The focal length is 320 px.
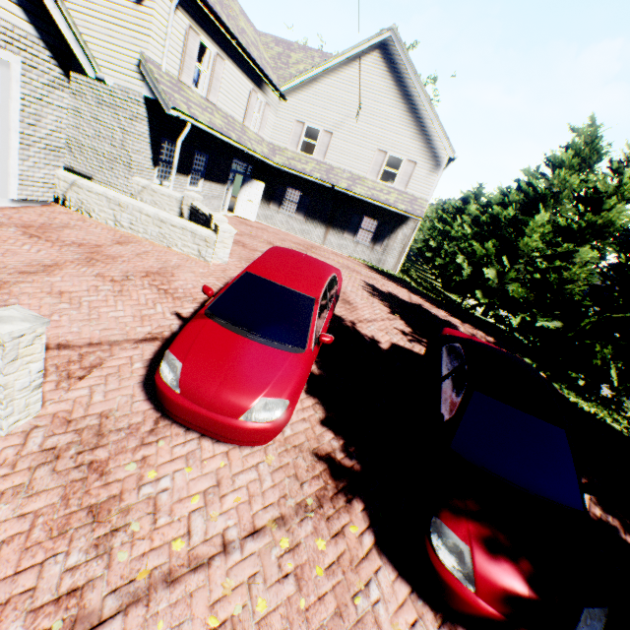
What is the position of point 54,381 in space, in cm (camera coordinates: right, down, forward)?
(-345, 88, 417)

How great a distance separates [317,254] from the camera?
15.1 metres

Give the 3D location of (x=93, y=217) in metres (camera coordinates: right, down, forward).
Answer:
(-5.90, -2.60, 8.37)

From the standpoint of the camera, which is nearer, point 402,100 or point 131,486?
point 131,486

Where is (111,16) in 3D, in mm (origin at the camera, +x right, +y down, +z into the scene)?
(-6015, -8840, 9320)

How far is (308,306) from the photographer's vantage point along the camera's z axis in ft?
16.5

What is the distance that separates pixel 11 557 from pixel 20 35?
945 cm

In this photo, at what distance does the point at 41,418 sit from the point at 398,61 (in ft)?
67.4

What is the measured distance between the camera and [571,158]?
17.3m

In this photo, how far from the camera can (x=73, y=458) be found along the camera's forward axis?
138 inches

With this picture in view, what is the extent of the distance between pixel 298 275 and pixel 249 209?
14552 millimetres

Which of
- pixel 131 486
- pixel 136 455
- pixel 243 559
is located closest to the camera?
pixel 243 559

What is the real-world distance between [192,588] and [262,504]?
3.25ft

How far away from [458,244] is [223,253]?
2753 centimetres

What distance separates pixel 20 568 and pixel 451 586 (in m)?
3.84

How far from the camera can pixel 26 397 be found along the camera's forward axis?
3545 millimetres

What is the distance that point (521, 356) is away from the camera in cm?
1044

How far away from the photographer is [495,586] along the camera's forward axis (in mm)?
2934

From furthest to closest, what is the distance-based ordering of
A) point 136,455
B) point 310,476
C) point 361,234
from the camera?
point 361,234
point 310,476
point 136,455

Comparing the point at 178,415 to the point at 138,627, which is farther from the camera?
the point at 178,415

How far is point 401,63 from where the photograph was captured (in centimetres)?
1631

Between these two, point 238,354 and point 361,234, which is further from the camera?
point 361,234

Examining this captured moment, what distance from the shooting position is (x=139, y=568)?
288cm
